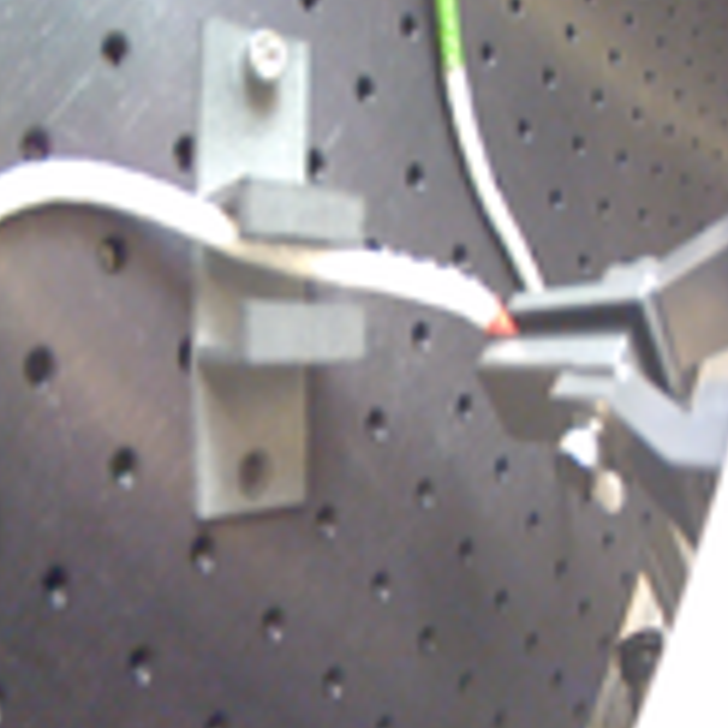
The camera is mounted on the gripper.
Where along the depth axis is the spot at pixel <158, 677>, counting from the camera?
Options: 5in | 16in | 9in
5in
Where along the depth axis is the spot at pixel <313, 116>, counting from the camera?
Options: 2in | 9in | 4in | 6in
6in
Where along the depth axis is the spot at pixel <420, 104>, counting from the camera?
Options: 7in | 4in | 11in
7in
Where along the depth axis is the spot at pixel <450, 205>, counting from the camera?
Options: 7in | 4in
7in
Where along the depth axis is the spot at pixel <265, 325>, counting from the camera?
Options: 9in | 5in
5in
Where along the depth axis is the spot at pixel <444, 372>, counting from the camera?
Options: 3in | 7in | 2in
7in
